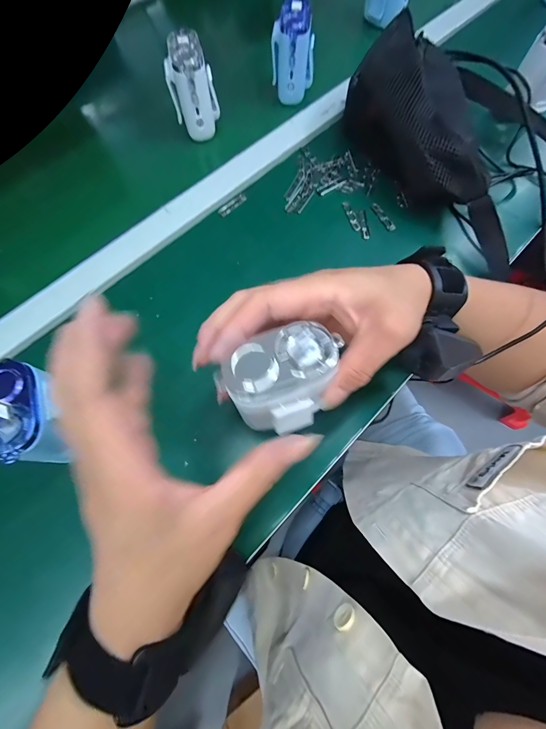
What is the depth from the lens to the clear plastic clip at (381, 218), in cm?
36.1
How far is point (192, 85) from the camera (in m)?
0.35
